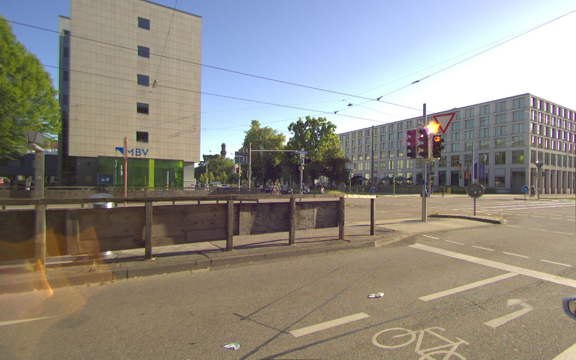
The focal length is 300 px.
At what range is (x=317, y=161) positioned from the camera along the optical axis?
61618 millimetres

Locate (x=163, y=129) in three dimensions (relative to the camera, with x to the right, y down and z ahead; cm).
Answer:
(-1582, -629, 3696)

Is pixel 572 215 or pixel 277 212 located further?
pixel 572 215

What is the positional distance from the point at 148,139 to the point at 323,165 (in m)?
34.5

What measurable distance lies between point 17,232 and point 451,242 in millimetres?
8683

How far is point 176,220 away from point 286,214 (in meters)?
2.27

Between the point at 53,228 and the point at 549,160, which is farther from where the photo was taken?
the point at 549,160

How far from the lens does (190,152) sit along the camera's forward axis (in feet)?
126

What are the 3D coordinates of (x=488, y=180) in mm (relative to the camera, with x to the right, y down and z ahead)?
(51403, -362, 76464)

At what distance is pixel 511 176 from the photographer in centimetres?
7223

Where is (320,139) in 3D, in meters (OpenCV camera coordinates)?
(6.49, -8.70, 63.34)

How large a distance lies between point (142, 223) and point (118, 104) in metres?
35.6

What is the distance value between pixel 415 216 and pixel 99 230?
1121 centimetres

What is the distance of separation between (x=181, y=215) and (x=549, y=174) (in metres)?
101

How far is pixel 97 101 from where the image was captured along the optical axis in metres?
33.4

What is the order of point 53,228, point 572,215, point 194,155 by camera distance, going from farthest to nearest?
point 194,155 > point 572,215 > point 53,228

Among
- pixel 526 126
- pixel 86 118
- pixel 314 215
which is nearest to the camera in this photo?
pixel 314 215

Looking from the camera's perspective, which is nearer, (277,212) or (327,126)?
(277,212)

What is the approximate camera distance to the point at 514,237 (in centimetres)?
833

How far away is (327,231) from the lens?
8.22m

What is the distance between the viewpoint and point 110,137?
34.1 meters

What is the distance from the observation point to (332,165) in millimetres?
60889

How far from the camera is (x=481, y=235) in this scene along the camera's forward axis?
848cm
